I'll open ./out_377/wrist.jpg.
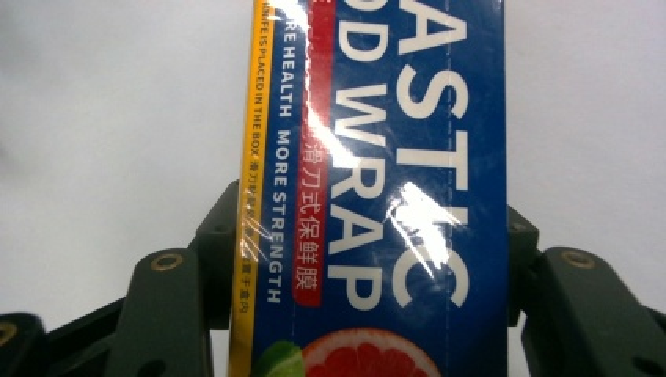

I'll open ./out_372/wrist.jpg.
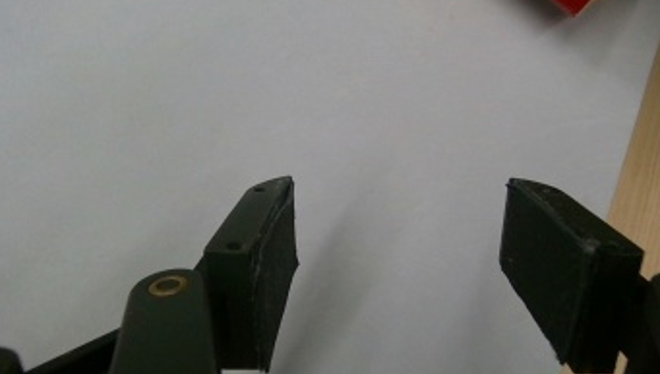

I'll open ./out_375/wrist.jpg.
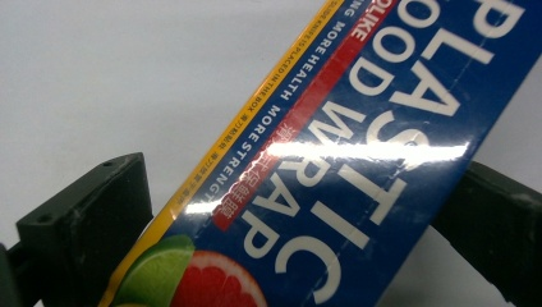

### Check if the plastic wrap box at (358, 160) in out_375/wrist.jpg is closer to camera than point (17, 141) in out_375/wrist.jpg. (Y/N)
Y.

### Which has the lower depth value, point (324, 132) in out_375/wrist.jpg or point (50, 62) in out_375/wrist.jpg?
Point (324, 132) in out_375/wrist.jpg.

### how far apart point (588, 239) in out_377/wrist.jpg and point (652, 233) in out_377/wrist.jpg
2.6 centimetres.

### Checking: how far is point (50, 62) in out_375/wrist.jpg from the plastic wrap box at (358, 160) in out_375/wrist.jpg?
17.1 centimetres.

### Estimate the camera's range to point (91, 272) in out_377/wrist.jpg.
17.6 centimetres.

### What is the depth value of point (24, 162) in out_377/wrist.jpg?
19.7 centimetres.

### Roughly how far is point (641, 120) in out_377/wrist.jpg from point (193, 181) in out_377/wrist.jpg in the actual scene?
22.0 centimetres.

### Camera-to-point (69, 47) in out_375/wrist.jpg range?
15.0 centimetres.

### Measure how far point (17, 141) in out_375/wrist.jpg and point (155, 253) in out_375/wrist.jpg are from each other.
13.5 centimetres.

